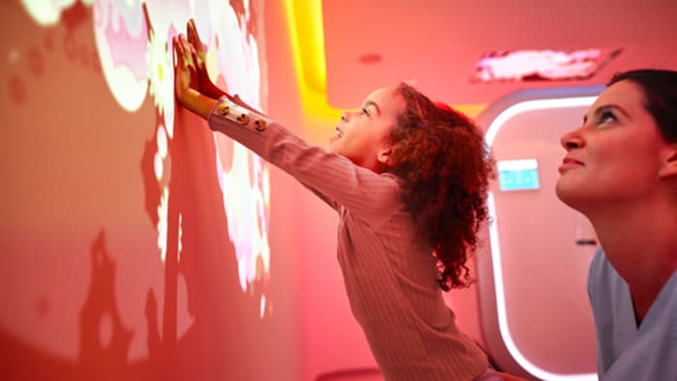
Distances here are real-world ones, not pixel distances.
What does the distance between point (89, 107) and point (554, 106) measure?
3.72m

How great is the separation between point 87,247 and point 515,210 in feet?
11.3

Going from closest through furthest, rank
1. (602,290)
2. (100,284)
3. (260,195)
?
(100,284), (602,290), (260,195)

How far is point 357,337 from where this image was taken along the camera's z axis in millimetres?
3719

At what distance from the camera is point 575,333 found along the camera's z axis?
3.29 meters

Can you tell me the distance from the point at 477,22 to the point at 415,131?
1.45m

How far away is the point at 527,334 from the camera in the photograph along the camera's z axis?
3299 millimetres

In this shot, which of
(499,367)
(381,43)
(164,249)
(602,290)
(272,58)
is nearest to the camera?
(164,249)

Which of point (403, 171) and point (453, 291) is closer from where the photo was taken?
point (403, 171)

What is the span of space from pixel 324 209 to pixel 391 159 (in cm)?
271

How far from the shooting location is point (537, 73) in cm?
325

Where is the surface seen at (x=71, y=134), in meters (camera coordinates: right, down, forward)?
(-0.23, -0.05, 0.40)

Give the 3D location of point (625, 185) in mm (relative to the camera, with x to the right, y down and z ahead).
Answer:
(575, -11, 916)

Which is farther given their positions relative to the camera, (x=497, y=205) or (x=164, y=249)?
(x=497, y=205)

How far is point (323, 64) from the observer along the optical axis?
354cm

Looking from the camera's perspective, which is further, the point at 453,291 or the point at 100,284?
the point at 453,291

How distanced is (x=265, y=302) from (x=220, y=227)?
63 centimetres

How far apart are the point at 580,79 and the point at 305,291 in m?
2.67

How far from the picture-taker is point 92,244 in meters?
0.43

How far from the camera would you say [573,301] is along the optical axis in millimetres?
3340

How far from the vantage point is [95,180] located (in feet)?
1.44

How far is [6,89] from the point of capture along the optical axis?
31 cm

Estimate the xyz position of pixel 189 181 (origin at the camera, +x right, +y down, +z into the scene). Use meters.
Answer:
(-0.26, -0.02, 0.79)
